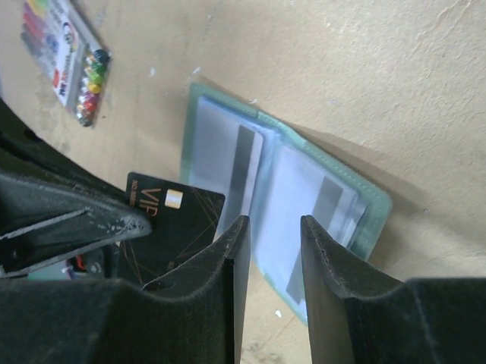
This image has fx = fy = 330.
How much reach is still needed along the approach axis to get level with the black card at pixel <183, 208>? 2.9 centimeters.
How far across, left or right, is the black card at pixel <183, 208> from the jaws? It comes to 5.3 centimeters left.
